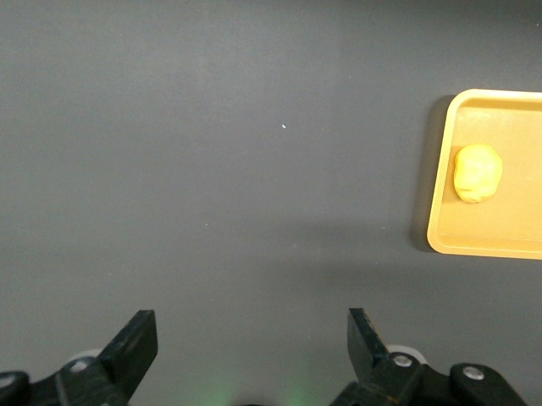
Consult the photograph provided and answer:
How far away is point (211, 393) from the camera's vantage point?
2.166 feet

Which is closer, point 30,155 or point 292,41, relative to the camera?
point 292,41

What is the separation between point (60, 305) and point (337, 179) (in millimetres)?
573

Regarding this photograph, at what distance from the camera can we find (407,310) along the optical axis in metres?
0.607

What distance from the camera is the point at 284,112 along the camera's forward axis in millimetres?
534

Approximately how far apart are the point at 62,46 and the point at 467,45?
639 mm

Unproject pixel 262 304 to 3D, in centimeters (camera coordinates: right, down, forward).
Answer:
(-2.0, 18.4, 61.3)

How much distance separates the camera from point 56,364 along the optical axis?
65.4 cm

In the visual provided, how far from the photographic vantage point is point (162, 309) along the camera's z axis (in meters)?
0.621

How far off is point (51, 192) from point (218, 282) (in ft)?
1.099

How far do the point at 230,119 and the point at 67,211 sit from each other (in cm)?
33.8

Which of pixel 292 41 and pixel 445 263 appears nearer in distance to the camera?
pixel 292 41

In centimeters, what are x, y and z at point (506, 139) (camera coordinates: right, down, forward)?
(38.0, -10.9, 53.0)

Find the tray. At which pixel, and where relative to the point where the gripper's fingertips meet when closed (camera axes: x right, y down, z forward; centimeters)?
(440, 211), offset (29.7, -5.3, 39.5)

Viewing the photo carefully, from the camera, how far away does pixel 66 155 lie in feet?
1.834

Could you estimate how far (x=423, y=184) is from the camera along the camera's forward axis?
0.554 m

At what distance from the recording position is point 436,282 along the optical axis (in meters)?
0.593

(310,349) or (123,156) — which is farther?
(310,349)

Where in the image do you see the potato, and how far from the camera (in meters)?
(478, 172), 0.491 meters
